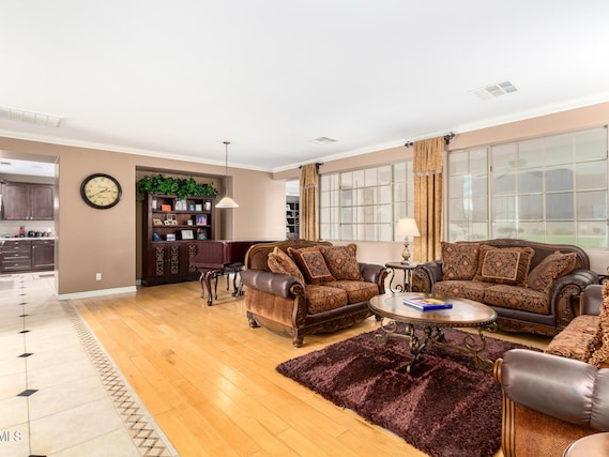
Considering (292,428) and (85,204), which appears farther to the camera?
(85,204)

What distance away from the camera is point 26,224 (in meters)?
8.29

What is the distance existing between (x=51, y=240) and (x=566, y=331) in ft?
34.0

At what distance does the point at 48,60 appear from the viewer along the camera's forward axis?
2631 millimetres

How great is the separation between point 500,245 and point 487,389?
252 cm

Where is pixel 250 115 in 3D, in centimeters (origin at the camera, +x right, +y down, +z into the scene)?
(-69, -146, 412)

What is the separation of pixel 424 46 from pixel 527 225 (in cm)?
303

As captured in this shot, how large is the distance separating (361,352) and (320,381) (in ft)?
2.19

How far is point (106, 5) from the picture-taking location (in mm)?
1992

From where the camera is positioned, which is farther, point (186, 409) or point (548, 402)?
point (186, 409)

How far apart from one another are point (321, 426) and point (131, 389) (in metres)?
1.43

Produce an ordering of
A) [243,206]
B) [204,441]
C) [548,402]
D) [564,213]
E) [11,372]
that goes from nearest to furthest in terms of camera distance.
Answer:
[548,402], [204,441], [11,372], [564,213], [243,206]

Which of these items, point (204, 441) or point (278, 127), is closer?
point (204, 441)

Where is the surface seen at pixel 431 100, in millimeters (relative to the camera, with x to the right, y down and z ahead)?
(1432, -1452, 3717)

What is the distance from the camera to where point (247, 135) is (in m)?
5.03

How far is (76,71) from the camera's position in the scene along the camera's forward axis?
282 centimetres

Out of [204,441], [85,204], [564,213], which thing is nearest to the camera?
[204,441]

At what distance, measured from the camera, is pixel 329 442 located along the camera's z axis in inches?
69.9

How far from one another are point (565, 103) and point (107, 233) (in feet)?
22.3

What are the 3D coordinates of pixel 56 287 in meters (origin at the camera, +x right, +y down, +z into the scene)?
(-4.24, 1.00, 5.31)

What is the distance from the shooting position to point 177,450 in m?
1.68

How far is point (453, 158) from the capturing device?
496 cm

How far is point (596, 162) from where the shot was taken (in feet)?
12.7
